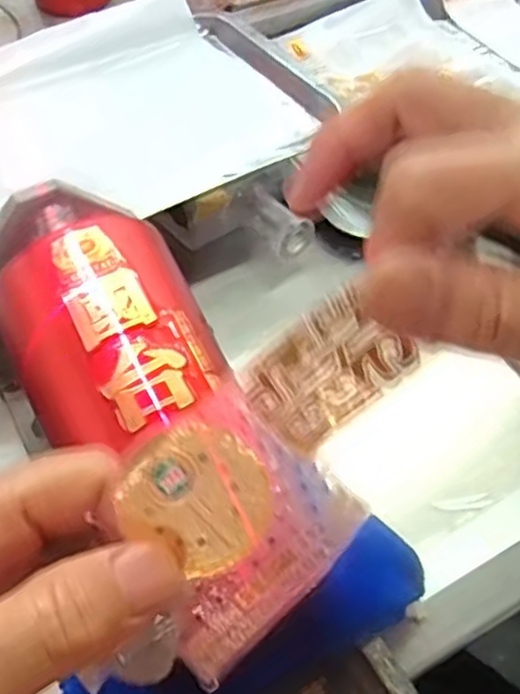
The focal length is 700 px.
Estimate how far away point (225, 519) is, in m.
0.176
